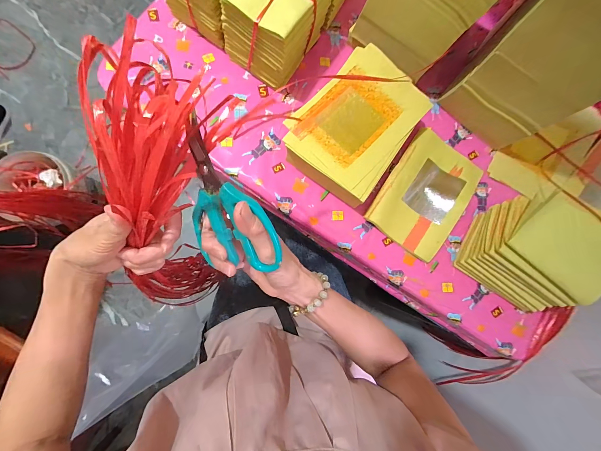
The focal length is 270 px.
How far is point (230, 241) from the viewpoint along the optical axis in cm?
25.7

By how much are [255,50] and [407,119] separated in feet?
0.936

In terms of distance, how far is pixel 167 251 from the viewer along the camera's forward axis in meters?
0.264

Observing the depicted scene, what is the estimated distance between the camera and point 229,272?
258 millimetres

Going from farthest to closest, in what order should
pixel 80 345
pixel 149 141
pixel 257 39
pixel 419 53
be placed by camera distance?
pixel 419 53
pixel 257 39
pixel 80 345
pixel 149 141

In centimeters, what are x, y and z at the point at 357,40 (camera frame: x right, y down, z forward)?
(11.1, -36.3, 52.9)

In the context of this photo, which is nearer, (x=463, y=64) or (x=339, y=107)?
(x=339, y=107)

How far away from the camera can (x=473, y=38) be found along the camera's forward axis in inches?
23.35

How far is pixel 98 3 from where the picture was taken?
1.272 metres

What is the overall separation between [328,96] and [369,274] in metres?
0.340

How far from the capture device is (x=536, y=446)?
482 mm

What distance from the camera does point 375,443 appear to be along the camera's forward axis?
221mm

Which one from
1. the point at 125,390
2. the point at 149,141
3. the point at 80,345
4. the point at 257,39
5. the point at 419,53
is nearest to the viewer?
the point at 149,141

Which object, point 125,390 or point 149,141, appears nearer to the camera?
point 149,141

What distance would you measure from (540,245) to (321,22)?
0.652 metres

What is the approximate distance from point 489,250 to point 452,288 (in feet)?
0.337

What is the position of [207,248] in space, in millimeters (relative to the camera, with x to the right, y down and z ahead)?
(-88, 22, 255)

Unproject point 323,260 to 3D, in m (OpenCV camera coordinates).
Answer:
(0.059, 0.089, 0.688)

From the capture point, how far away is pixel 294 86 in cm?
53.1

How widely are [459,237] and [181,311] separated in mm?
759

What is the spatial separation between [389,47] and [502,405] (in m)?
0.709

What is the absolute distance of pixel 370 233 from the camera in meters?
0.507

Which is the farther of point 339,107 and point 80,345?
point 339,107
